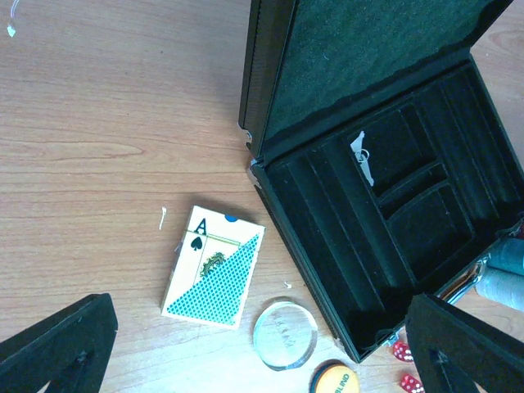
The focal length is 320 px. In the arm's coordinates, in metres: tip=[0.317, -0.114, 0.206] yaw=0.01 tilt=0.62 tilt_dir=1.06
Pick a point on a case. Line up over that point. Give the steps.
Case: pixel (337, 70)
Spot straight below the gripper: (189, 260)
Error right in the picture: about 0.100 m
Error up in the picture: about 0.146 m
Picture right, in the arm's axes = (cos(yaw), sin(yaw)) = (cos(0.01), sin(0.01)) = (1.000, 0.010)
Picture up, in the arm's axes = (-sin(yaw), cos(yaw)) = (-0.010, 1.000)
Move = error right * picture right + error up * picture up = 0.100 * (1.000, 0.010) + 0.146 * (-0.010, 1.000) = (0.099, 0.147) m
Target = tip + move = (0.317, -0.114) + (0.099, 0.147) = (0.416, 0.033) m
Length of the move = sqrt(0.099^2 + 0.147^2) = 0.177 m
Already lined up (within 0.02 m)? 0.177 >= 0.02, so no
